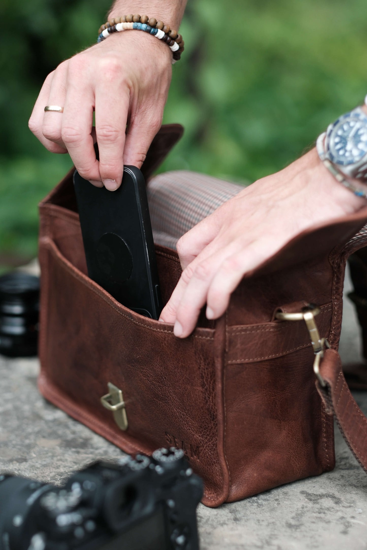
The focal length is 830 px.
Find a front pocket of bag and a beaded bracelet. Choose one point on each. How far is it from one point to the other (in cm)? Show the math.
Front pocket of bag: at (129, 364), depth ≈ 68.0 cm
Beaded bracelet: at (146, 28), depth ≈ 74.2 cm
Difference across the image ≈ 29.5 cm
Depth difference = 74.2 - 68.0 = 6.2 cm
Straight-line distance = sqrt(difference across the image^2 + depth difference^2) = sqrt(29.5^2 + 6.2^2) = 30.1 cm
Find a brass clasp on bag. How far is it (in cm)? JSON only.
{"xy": [312, 333], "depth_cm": 60.1}
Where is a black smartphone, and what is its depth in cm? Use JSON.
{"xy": [121, 241], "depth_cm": 68.8}
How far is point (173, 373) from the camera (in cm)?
63.5
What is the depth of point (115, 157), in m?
0.67
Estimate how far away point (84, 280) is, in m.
0.72
